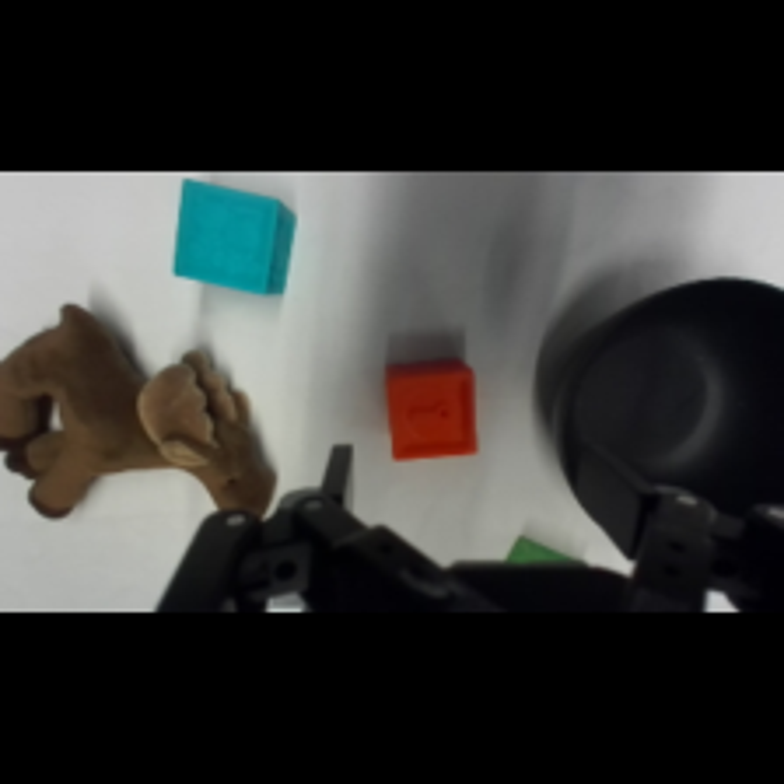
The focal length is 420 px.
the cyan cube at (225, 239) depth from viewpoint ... 25.8 centimeters
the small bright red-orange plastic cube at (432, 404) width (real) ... 5.4 centimeters
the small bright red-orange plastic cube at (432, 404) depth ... 27.3 centimeters
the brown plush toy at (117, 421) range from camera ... 28.8 centimeters
